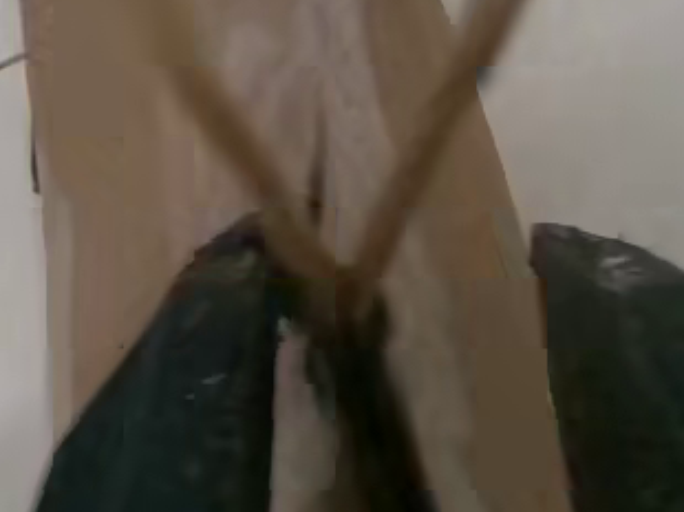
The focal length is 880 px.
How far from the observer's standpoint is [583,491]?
81 millimetres

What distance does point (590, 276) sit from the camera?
0.084 m

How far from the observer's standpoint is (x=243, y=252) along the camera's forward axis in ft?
0.278

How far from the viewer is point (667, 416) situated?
68 millimetres
